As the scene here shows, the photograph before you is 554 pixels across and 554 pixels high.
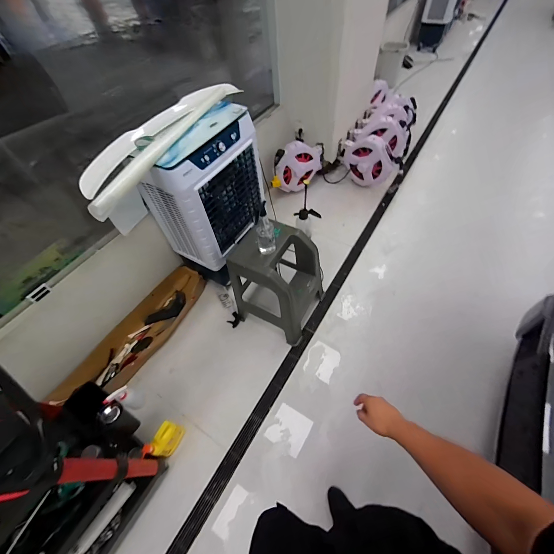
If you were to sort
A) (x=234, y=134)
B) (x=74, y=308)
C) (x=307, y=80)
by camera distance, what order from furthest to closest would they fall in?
(x=307, y=80) > (x=74, y=308) > (x=234, y=134)

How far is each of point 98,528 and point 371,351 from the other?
5.312 ft

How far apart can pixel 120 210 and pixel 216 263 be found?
63.0 cm

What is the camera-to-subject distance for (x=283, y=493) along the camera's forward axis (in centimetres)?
135.8

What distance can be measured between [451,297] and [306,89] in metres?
2.027

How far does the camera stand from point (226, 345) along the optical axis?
178.6 cm

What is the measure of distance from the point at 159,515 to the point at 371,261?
6.722 feet

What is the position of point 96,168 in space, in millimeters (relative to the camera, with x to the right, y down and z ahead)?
(-783, -470, 1157)

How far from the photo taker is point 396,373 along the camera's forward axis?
164.6 cm

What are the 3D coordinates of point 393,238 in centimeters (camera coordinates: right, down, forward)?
(91.6, -29.9, 209.5)

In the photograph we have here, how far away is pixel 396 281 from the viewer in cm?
210.6

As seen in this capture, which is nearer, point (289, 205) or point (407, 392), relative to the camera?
point (407, 392)

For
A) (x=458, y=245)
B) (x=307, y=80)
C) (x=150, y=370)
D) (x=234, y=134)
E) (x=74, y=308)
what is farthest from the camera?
(x=307, y=80)

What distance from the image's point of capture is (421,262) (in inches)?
81.05

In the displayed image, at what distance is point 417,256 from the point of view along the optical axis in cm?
205.6

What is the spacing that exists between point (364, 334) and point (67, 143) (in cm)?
227.6

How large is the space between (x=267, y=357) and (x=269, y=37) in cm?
240.8

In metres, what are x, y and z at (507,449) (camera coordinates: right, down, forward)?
(0.752, 0.560, 0.868)

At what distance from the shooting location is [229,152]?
1.342m

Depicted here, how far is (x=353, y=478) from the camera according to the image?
1366 mm

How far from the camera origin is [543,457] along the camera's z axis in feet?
2.492

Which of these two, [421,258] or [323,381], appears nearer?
[323,381]
